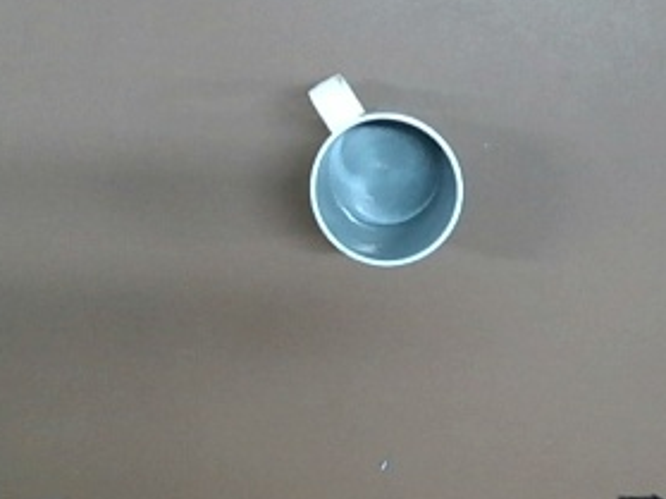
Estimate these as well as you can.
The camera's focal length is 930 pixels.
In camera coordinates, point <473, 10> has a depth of 56 centimeters.
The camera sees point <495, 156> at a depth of 58 centimeters.
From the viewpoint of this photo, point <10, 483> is 65 centimeters away.
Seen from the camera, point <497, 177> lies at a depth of 59 centimeters.
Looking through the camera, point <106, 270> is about 62 centimeters away.
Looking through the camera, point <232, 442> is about 64 centimeters away.
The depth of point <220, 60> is 58 centimeters.
